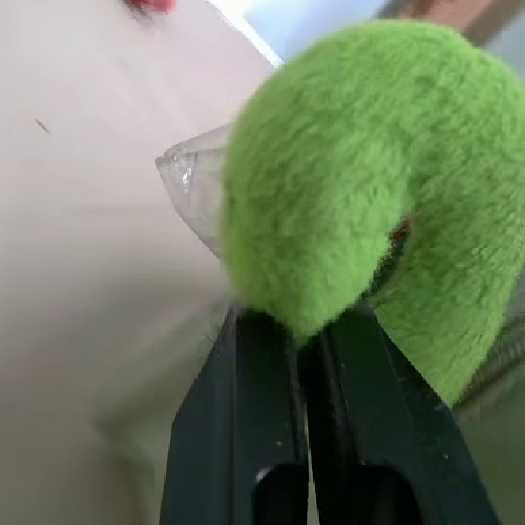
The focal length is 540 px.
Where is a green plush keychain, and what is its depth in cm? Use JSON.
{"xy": [394, 124], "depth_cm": 7.1}
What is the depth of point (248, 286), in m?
0.074
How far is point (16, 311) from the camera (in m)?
0.187
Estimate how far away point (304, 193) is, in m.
0.068
